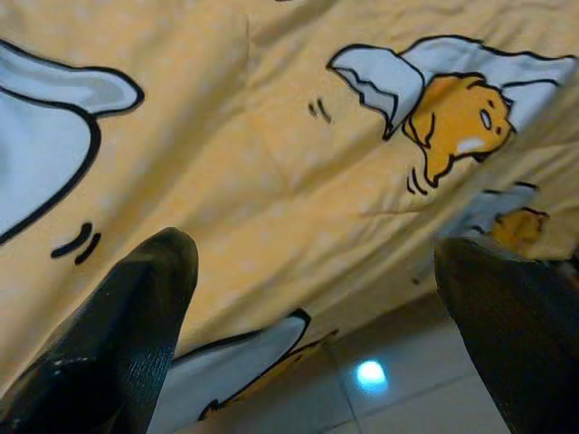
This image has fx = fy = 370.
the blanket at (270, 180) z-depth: 283mm
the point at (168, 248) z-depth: 86mm
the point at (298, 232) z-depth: 285mm
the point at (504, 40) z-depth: 417mm
